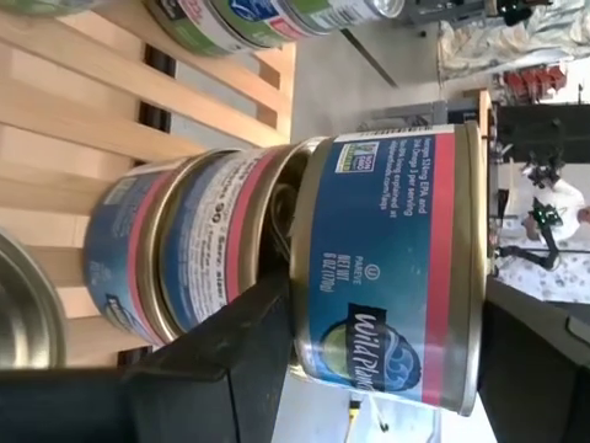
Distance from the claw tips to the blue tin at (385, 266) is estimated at 2.0 centimeters.
